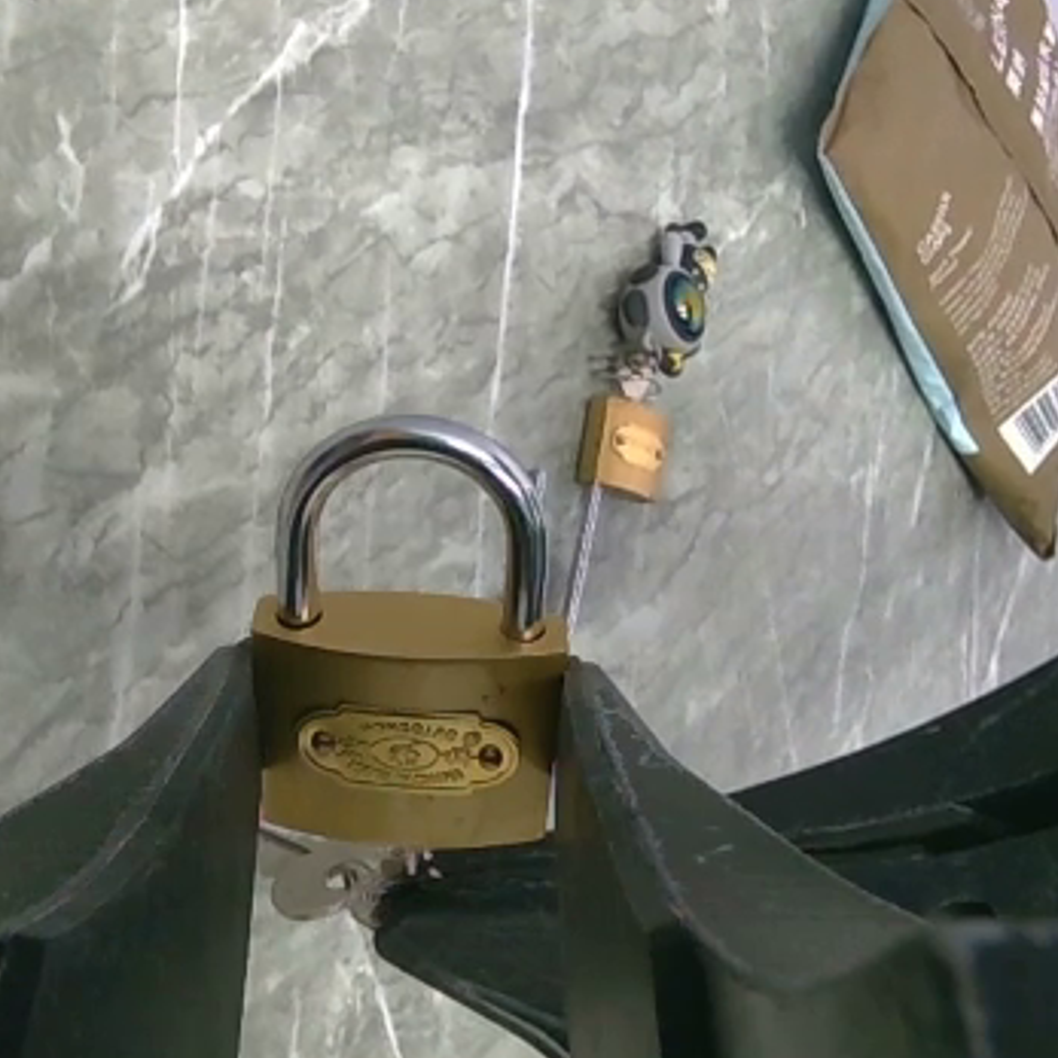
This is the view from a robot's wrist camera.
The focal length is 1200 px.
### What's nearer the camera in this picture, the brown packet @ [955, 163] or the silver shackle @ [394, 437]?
The silver shackle.

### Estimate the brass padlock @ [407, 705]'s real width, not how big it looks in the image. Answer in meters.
0.036 m.

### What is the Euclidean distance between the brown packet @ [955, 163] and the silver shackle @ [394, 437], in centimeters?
39.9 cm.

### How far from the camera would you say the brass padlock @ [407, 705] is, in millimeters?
139 mm.

